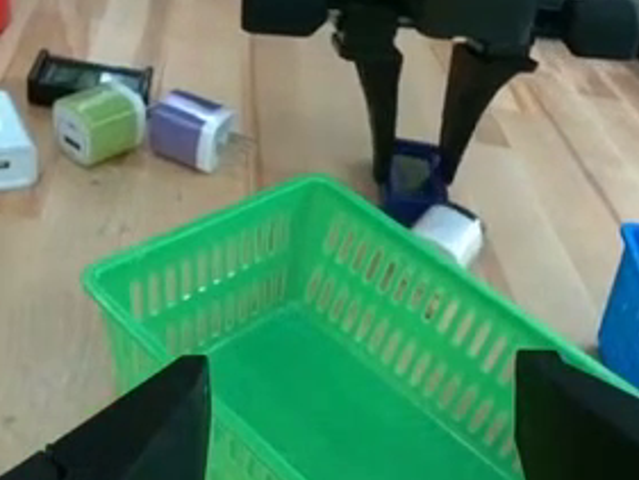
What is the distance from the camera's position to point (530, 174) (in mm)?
453

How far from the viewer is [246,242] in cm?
27.3

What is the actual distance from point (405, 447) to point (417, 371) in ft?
0.095

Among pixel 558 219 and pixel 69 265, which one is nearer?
pixel 69 265

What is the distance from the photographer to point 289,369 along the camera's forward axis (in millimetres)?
283

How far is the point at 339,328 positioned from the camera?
0.299 meters

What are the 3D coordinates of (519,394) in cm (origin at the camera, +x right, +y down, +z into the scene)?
(2.8, 2.1, 10.2)

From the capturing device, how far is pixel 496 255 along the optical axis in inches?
14.88

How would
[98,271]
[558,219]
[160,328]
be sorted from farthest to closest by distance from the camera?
[558,219] → [160,328] → [98,271]

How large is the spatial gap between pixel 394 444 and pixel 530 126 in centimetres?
30.4

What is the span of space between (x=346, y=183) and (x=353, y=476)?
0.184m

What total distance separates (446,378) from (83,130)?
20.1 cm

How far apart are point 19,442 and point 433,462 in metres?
0.142

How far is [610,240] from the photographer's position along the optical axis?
41.5cm

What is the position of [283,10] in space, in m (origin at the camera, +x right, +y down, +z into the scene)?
(-0.016, -0.102, 0.335)

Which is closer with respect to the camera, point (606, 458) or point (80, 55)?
point (606, 458)

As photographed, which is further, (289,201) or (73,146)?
(73,146)

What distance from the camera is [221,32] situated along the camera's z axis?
51.2cm

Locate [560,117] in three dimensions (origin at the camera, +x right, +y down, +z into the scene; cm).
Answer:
(17.0, -8.6, 52.9)

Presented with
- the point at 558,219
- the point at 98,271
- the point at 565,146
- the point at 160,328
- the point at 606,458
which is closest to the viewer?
the point at 606,458

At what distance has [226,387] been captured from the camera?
0.884ft

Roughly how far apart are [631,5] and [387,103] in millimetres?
121

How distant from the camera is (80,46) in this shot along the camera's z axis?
0.452 meters
